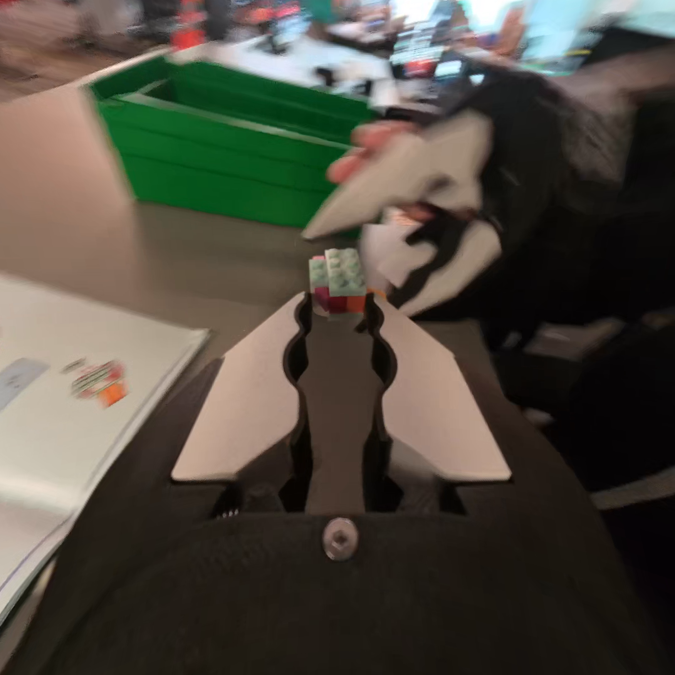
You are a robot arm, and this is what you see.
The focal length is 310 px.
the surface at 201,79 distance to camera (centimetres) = 40.5
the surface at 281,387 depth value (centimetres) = 8.5
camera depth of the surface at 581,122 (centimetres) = 15.6
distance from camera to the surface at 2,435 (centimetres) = 16.9
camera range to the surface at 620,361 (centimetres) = 25.8
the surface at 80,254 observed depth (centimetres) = 27.4
